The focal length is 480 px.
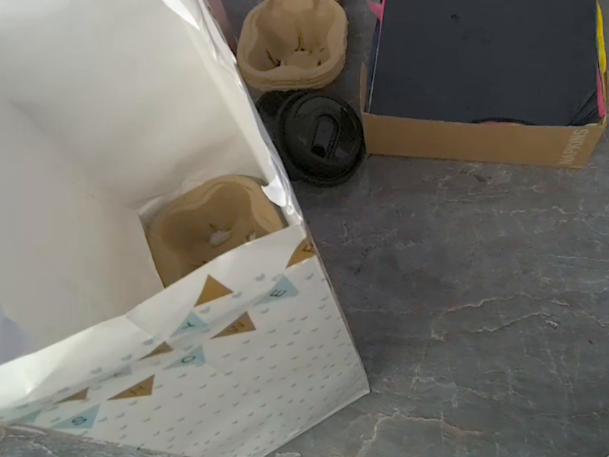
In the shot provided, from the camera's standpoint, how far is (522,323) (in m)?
0.379

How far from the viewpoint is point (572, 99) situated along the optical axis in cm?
39.8

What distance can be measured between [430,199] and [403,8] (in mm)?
180

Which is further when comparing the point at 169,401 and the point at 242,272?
the point at 169,401

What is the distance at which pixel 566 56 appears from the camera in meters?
0.419

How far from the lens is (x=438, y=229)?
16.94 inches

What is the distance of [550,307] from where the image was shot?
1.251 ft

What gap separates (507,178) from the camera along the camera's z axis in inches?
17.32

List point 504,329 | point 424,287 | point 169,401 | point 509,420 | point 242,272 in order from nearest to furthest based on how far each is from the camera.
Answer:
point 242,272 → point 169,401 → point 509,420 → point 504,329 → point 424,287

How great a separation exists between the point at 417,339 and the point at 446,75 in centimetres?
22.5

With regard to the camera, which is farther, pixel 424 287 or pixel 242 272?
pixel 424 287

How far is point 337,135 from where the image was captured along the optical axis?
45.5 centimetres

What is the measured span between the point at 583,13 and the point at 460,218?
0.208m

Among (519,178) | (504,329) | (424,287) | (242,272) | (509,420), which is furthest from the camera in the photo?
(519,178)

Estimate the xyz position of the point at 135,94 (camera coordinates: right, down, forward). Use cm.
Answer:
(-11.1, -8.2, 34.0)

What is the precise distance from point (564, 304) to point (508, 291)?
46 millimetres

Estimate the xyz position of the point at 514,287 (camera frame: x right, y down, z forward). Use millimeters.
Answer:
(181, 47, 394)

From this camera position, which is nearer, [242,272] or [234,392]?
[242,272]

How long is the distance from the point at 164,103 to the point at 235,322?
0.228 meters

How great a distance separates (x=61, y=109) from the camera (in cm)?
32.4

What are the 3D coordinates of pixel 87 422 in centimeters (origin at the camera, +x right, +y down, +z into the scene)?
(-7.9, 6.7, 18.1)

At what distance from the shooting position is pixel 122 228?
38.1 centimetres

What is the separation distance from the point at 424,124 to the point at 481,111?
0.168 ft
